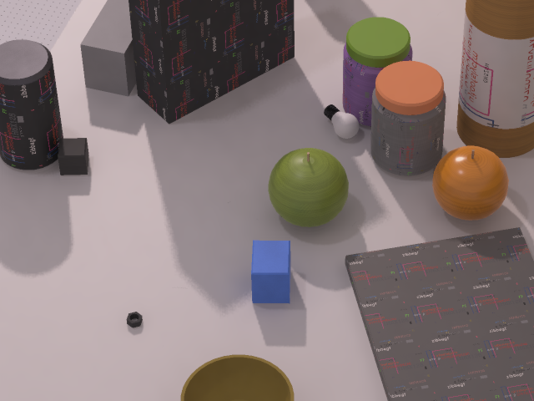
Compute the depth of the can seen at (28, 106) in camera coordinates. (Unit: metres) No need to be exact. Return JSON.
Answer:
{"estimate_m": 1.8}
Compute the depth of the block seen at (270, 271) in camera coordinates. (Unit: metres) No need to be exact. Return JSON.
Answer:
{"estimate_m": 1.7}
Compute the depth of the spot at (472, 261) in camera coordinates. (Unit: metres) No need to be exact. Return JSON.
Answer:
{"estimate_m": 1.7}
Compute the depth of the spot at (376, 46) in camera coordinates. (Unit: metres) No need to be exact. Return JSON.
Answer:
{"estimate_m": 1.8}
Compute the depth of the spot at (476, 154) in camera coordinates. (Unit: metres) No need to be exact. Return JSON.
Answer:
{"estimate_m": 1.7}
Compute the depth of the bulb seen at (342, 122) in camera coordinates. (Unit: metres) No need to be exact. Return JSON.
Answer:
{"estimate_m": 1.8}
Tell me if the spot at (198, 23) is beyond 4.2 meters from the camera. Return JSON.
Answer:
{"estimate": false}
